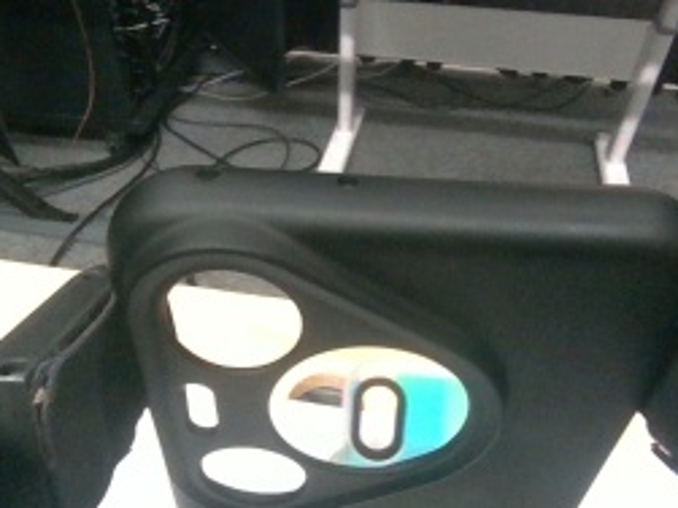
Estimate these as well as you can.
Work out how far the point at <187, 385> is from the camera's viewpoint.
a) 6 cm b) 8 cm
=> b
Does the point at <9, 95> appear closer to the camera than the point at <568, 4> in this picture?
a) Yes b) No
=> a
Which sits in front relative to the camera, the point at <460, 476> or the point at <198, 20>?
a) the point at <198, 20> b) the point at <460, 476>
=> b
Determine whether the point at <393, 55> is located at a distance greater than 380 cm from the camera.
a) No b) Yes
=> a
